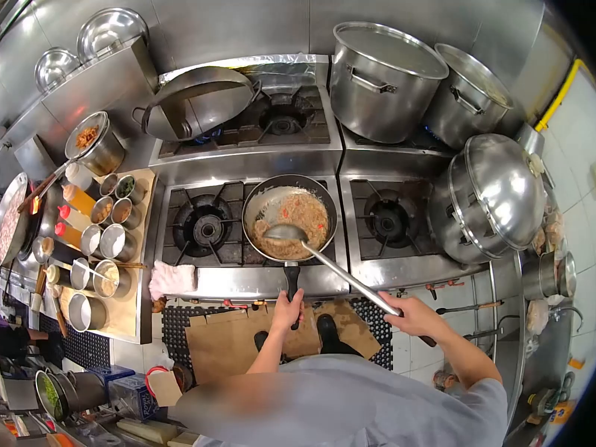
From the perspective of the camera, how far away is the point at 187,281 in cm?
66.2

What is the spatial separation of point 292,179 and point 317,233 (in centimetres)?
20.0

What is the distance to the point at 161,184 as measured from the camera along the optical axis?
78.1 cm

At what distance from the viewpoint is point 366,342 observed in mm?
1255

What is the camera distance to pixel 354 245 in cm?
75.7

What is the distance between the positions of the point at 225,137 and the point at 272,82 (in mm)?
319

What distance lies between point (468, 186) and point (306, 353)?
1.125 metres

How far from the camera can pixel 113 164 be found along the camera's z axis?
73.4cm

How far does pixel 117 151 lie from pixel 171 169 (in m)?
0.322

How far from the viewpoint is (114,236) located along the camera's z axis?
0.599 m

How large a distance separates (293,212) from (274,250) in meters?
0.145

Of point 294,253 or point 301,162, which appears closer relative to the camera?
point 294,253

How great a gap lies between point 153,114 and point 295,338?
51.51 inches

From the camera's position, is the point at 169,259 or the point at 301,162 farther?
the point at 301,162

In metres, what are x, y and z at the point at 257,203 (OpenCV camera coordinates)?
(-0.133, -0.067, 0.749)

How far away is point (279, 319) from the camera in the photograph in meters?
0.496

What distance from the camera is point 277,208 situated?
76.7 centimetres

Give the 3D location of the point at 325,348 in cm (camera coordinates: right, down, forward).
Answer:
(17.3, 69.6, 115.7)

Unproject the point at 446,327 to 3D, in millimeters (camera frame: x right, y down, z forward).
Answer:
(285, 189, 333)

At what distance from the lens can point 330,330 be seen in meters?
1.244
